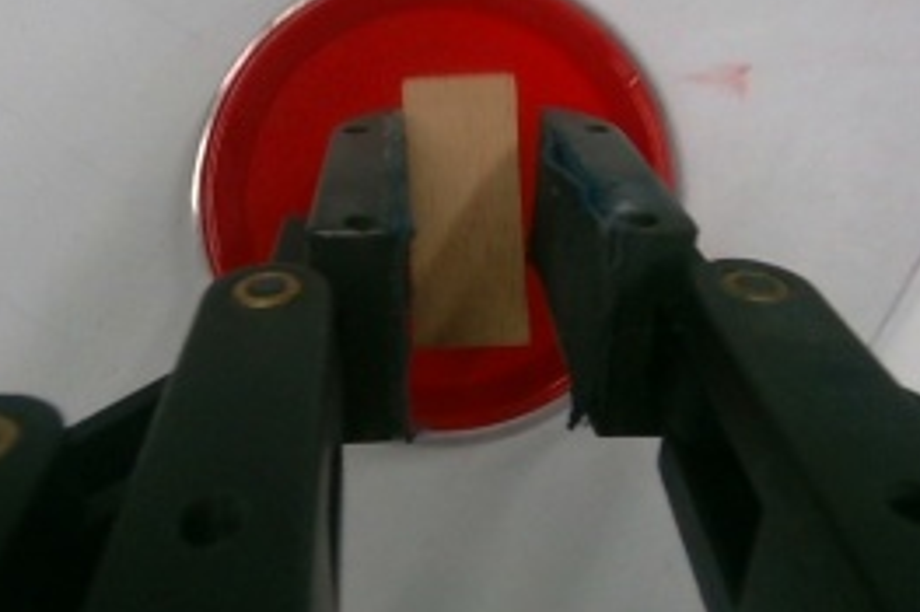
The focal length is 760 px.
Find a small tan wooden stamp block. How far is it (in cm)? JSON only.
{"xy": [463, 208], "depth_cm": 9.4}
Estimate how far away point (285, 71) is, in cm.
12.5
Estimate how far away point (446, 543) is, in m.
0.131
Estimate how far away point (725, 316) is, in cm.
7.0
